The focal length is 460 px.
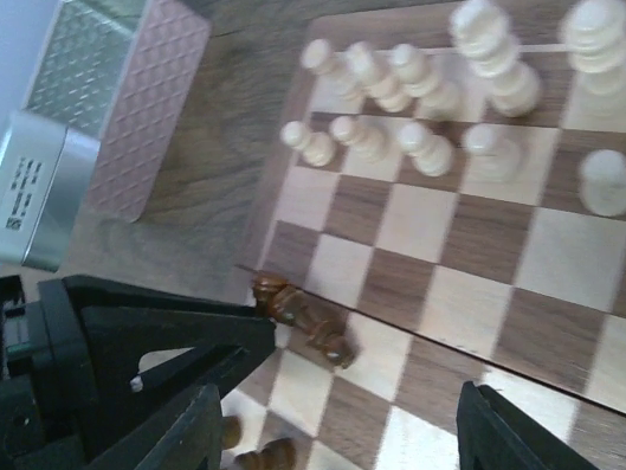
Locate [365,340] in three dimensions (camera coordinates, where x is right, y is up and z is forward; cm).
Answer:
(2.2, -4.5, 19.4)

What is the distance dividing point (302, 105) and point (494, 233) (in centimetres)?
12.7

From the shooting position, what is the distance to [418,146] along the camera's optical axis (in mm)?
171

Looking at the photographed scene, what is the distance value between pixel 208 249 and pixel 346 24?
16.3 cm

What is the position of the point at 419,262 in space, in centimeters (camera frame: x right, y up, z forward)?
(4.3, -1.1, 18.6)

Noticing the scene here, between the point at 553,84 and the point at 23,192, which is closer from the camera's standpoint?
the point at 23,192

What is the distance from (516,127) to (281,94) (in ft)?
0.546

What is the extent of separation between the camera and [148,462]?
0.065 m

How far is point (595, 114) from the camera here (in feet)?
0.510

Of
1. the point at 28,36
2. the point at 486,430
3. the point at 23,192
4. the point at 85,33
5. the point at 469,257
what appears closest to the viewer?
the point at 486,430

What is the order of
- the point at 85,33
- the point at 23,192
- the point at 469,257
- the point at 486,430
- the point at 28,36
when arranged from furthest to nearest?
1. the point at 28,36
2. the point at 85,33
3. the point at 469,257
4. the point at 23,192
5. the point at 486,430

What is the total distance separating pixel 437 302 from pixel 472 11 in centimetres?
10.2

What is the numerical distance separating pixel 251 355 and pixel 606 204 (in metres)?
0.143

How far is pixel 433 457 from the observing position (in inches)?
6.53

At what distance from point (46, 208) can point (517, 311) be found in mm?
153

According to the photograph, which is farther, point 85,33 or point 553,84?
point 85,33

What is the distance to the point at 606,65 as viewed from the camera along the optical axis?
13.0cm

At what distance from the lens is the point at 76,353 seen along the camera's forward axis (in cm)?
13.3

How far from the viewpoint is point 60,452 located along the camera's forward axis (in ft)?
0.416

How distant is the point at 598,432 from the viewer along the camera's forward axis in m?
0.136

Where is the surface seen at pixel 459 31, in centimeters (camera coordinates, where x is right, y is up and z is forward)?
(4.4, 6.2, 13.9)

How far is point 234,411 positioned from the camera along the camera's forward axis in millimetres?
232
